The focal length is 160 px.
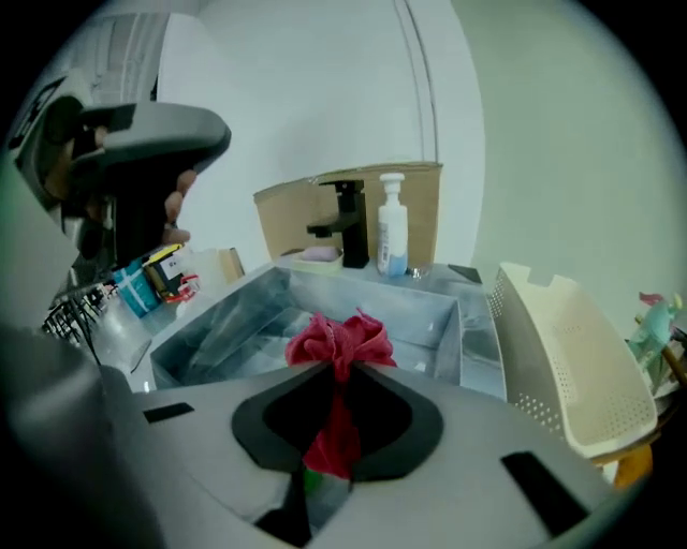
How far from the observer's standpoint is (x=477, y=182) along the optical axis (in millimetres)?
236

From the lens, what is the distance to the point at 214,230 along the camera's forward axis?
85.5 cm

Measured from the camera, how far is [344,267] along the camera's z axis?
347 mm

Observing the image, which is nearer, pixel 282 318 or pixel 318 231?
pixel 318 231

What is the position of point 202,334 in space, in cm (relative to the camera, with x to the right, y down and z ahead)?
(-28.6, 11.6, 25.3)

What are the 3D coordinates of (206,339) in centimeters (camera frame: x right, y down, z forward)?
(-28.4, 13.0, 26.1)

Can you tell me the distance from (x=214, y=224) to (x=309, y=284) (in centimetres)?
93.5

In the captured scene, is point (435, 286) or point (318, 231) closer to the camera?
point (318, 231)

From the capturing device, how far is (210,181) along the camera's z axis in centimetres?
65.5

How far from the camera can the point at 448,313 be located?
235mm

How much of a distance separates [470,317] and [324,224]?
23.5 cm

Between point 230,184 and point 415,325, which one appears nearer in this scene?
point 415,325

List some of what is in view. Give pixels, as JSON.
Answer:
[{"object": "red towel", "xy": [341, 344]}]

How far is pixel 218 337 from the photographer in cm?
28.4

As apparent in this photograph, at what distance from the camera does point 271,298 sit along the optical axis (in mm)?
404

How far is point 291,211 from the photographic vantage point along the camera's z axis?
485 millimetres

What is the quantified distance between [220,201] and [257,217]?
1.114 feet

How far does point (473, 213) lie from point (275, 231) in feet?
1.991
